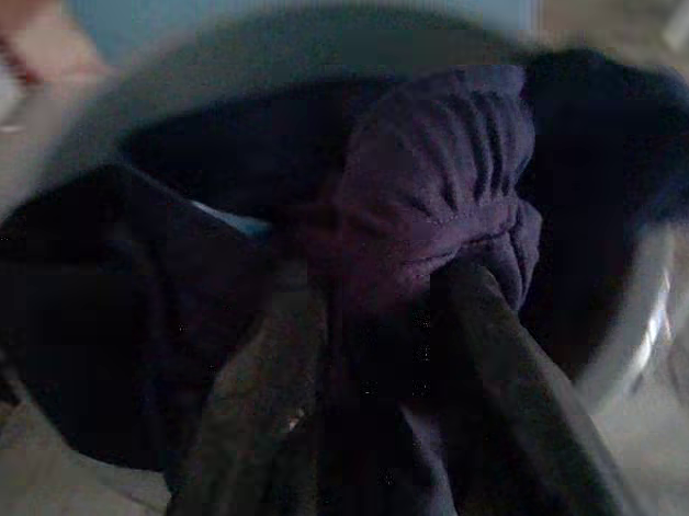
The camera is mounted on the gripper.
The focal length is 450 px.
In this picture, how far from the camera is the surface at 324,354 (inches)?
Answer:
around 2.6 in
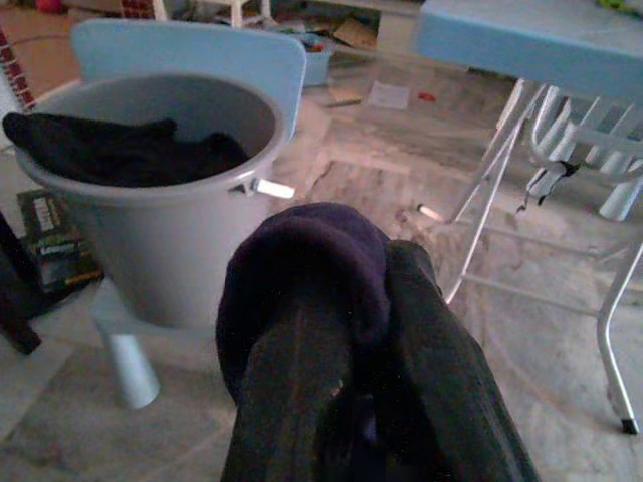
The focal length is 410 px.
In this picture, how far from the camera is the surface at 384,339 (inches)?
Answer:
around 2.5 in
